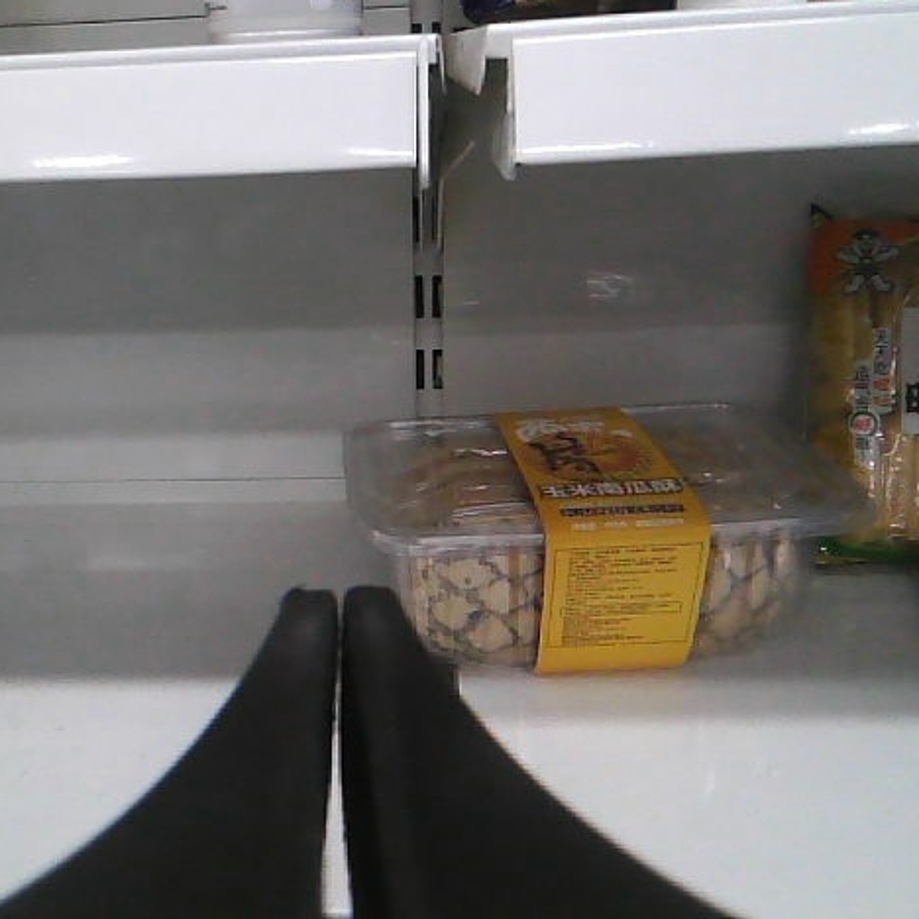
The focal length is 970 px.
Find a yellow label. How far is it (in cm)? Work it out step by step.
Pixel: (627, 527)
Opposite edges: (547, 546), (708, 520)
Apparent size = sqrt((708 - 547)**2 + (546 - 520)**2) = 163 px
Actual size ~ 7.2 cm
Depth = focal length * actual size / apparent size = 970 * 7.2 / 163 = 42.8 cm
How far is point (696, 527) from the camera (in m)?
0.43
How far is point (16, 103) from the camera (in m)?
0.26
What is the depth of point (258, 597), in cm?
54.9
